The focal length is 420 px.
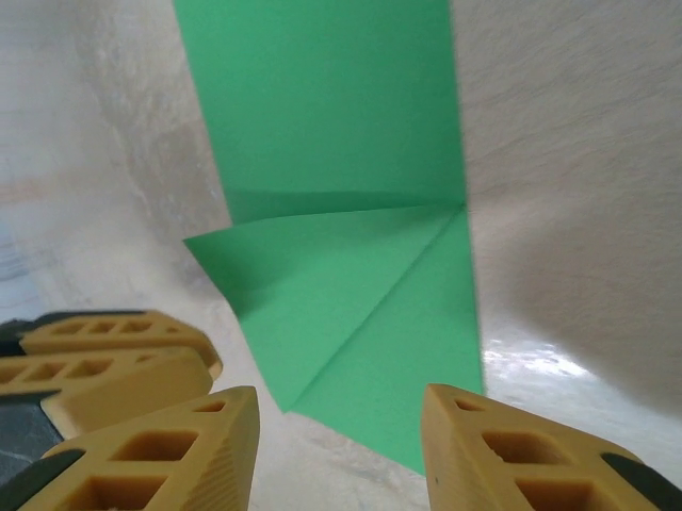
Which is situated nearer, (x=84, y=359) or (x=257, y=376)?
(x=84, y=359)

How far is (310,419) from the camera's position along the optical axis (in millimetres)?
184

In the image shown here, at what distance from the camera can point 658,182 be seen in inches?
2.84

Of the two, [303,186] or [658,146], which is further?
[303,186]

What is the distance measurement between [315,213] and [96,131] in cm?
17.1

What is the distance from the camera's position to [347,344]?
14.7cm

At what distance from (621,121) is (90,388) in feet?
0.429

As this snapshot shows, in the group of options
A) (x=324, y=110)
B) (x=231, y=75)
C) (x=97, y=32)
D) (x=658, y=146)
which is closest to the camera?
(x=658, y=146)

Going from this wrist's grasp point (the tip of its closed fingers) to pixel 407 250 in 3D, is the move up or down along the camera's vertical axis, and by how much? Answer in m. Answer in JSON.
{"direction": "up", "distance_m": 0.035}

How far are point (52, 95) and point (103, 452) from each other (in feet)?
0.906

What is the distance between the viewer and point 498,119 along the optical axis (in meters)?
0.086

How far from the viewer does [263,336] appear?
0.584 ft

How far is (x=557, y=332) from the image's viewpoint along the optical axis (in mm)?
94

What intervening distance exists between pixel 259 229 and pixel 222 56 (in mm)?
59

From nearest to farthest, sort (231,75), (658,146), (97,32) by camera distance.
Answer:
(658,146), (231,75), (97,32)

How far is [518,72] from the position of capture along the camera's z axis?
8.1cm

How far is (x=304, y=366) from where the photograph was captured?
0.170 meters

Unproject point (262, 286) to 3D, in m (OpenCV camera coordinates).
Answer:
(-0.029, 0.013, 0.162)

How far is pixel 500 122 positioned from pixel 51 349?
0.148m

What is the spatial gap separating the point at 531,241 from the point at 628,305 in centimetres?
2.2

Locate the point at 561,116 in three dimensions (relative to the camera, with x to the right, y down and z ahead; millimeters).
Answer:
(42, -26, 78)

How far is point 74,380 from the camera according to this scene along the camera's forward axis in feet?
0.361

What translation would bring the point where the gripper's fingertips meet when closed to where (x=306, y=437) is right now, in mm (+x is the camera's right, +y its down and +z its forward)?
(-16, 51, 99)

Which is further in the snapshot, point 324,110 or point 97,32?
point 97,32

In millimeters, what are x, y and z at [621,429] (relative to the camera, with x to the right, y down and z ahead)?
(62, 39, 92)

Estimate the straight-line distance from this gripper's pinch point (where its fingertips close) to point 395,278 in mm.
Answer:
41

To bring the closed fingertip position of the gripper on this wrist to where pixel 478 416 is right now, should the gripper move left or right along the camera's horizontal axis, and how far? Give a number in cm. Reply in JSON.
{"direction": "right", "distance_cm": 2.5}
